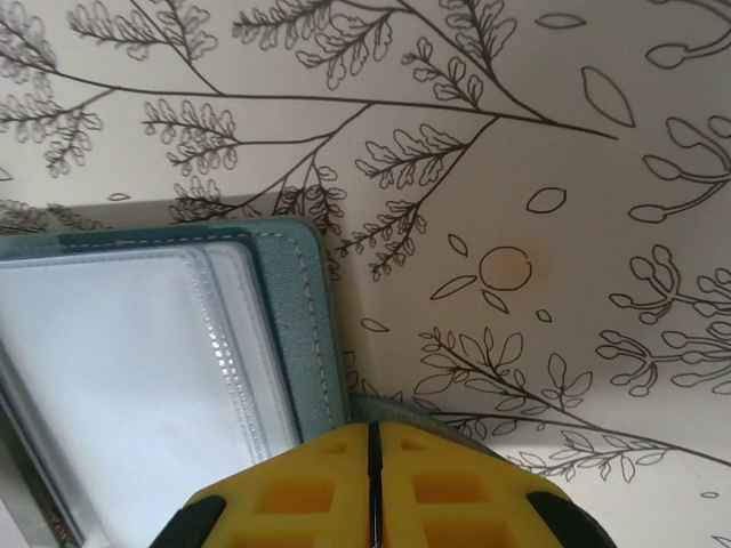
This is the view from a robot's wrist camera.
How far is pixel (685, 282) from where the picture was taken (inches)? Looks like 2.9 in.
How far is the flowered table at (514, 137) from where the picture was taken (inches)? Looks like 2.8 in.
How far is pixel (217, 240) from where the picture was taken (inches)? Looks like 3.4 in.
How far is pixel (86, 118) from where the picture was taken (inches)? Looks like 3.3 in.
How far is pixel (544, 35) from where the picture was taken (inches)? Looks like 2.5 in.
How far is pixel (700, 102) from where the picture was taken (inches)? Looks like 2.5 in.
